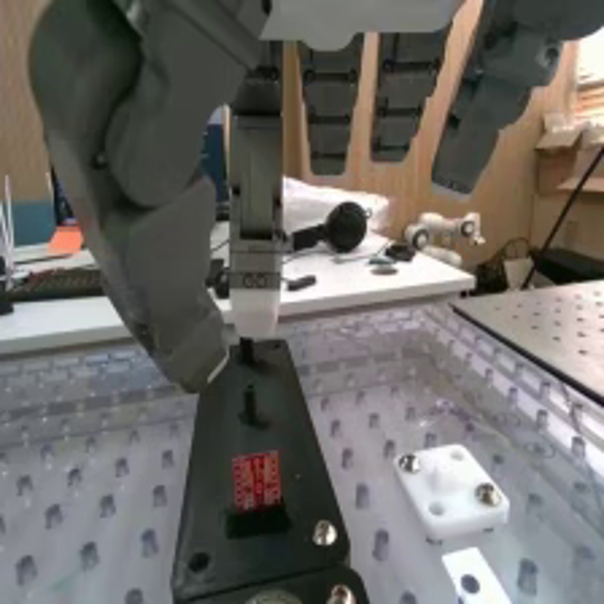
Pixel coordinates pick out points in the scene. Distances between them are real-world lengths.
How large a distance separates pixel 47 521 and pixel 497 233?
3.286 metres

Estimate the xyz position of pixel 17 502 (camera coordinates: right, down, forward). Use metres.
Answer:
(-0.148, 0.078, 0.189)

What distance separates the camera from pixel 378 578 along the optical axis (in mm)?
144

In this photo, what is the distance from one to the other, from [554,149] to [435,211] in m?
0.964

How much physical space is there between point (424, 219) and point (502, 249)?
884 mm

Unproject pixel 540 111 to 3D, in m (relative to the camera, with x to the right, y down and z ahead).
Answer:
(1.824, -1.108, 2.848)

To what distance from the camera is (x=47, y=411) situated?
0.862 feet

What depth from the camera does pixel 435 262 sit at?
0.854 meters

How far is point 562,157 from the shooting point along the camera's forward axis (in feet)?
9.021

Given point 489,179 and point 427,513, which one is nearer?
point 427,513

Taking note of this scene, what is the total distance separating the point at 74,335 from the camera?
2.001ft

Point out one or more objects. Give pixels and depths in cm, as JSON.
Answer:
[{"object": "white block", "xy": [454, 494], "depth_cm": 16.6}, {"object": "black plate", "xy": [225, 405], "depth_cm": 23.9}, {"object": "small red board", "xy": [257, 478], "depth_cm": 15.9}]

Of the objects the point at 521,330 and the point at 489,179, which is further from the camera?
the point at 489,179

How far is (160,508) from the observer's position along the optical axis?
0.180 m

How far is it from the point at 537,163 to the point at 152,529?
137.26 inches

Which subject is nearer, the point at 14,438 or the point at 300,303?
the point at 14,438

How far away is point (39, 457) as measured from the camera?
8.61 inches

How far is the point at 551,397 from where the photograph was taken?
241mm
